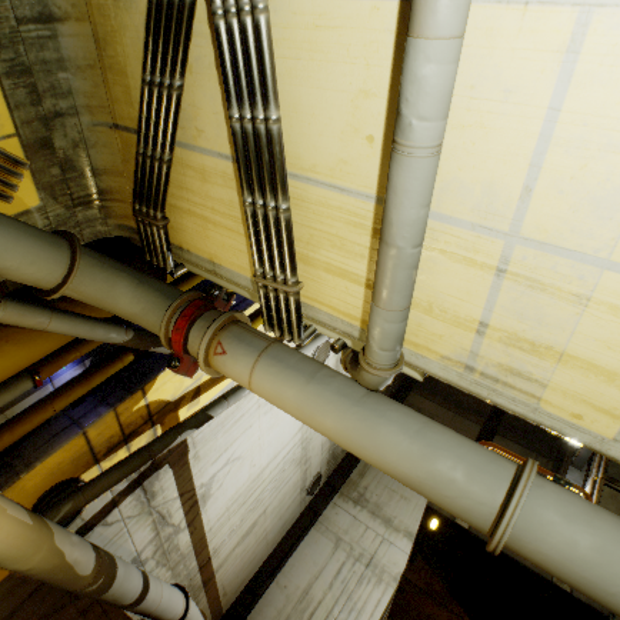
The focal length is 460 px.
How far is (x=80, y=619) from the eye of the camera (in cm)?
718

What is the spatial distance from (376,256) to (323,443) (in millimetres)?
11742

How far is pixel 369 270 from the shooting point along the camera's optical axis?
10.5 feet

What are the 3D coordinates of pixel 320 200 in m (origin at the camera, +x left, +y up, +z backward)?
(-0.06, 0.75, -3.13)

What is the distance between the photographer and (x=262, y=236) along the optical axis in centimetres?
343

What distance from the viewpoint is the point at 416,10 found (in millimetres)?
1977

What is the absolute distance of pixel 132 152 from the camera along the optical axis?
13.4 feet

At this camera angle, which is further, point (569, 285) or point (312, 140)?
point (312, 140)

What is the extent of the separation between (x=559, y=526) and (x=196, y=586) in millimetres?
9909

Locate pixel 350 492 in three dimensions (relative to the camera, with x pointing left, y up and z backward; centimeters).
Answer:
(-131, -609, -1564)

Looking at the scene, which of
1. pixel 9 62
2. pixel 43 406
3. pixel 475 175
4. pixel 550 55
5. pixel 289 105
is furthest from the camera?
pixel 43 406

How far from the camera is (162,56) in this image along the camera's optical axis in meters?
3.17

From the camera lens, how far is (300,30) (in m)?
2.59

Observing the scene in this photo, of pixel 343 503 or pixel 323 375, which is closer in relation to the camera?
pixel 323 375

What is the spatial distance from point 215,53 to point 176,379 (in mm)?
4992

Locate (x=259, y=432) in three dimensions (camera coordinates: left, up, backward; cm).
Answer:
(114, -266, -1001)

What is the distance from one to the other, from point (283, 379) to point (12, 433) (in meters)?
3.47

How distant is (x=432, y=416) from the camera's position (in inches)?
720

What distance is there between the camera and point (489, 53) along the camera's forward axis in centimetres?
215

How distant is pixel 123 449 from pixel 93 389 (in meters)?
1.02

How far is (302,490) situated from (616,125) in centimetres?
1360

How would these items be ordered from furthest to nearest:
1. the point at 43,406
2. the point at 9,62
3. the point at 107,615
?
the point at 107,615, the point at 43,406, the point at 9,62
